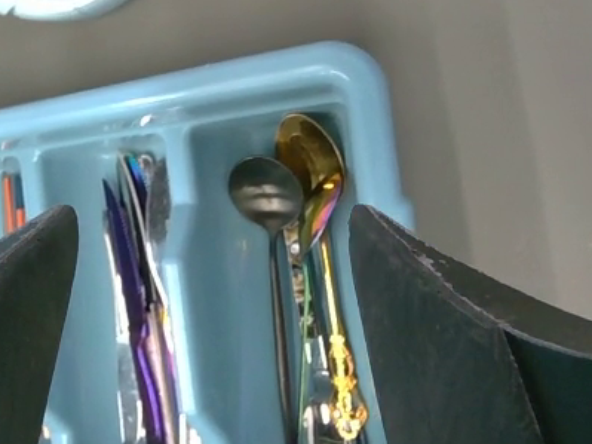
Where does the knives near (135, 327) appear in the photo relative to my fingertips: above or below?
The knives near (135, 327) appears below the fingertips in the photo.
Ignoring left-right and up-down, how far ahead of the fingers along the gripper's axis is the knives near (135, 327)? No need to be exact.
To be level with the knives near (135, 327), the gripper must still advance 9 cm.
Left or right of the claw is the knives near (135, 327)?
To bring the tool in line with the knives near (135, 327), nudge it left.
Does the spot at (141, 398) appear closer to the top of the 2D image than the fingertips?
No.
